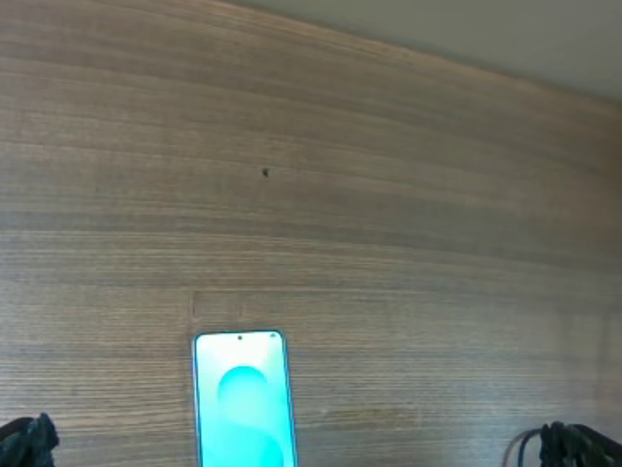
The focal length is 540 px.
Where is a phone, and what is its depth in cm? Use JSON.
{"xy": [246, 433], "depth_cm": 37.8}
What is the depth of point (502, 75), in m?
0.614
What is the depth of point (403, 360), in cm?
45.2
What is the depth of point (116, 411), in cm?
35.8
